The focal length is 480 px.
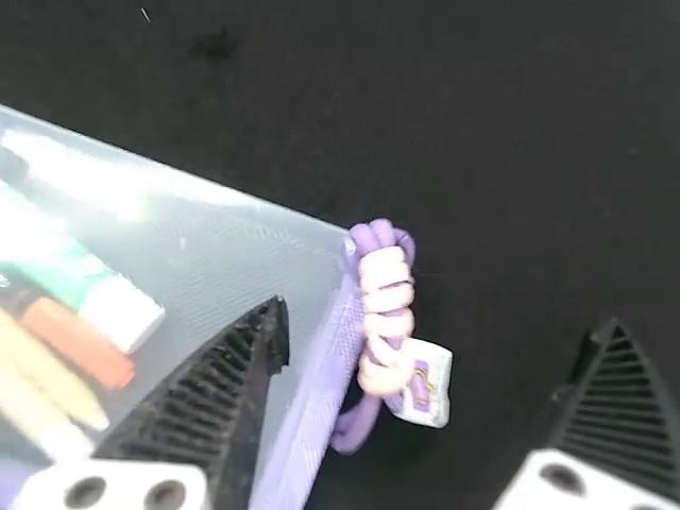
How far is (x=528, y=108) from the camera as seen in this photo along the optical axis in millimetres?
251

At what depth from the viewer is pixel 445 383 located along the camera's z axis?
8.01 inches

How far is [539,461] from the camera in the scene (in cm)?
7.6

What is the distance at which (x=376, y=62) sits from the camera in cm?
23.8

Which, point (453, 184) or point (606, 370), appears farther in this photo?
point (453, 184)

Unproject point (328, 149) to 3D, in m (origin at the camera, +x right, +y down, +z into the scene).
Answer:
(-0.003, -0.046, 0.223)

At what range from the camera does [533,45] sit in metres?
0.26

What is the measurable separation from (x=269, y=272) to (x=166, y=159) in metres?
0.07

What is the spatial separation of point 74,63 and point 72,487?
19.2 centimetres

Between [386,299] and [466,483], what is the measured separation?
0.10 m

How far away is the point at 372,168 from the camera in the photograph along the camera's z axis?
226 mm

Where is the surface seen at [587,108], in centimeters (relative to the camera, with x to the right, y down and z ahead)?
(13.5, -7.5, 25.9)

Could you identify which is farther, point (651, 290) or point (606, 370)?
point (651, 290)

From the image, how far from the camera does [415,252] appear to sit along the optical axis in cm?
22.1

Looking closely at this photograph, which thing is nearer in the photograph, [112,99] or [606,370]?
[606,370]

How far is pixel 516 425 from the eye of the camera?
0.21 m

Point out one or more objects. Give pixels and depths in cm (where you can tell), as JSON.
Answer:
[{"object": "coloured stick-shaped stationery", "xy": [80, 342], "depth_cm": 15.9}, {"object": "small white-and-purple tag", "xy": [426, 384]}]
